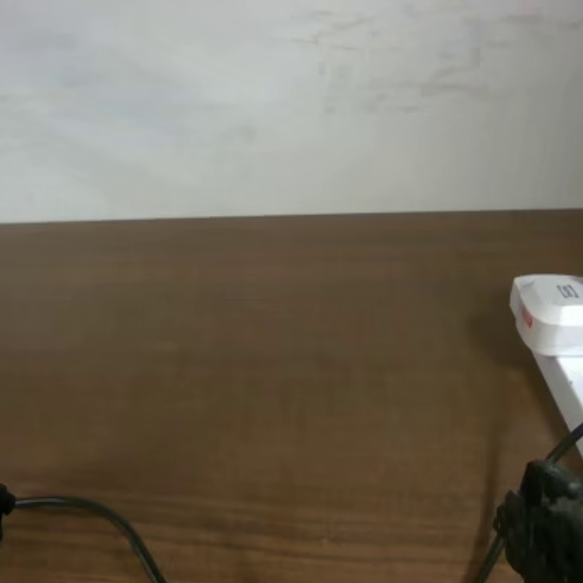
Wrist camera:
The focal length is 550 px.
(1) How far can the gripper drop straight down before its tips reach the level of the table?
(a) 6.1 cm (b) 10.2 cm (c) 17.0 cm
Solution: c
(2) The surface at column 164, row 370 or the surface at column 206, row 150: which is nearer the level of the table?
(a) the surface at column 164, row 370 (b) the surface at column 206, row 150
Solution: a
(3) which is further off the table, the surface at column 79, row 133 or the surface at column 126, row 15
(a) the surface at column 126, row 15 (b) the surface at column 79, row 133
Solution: a
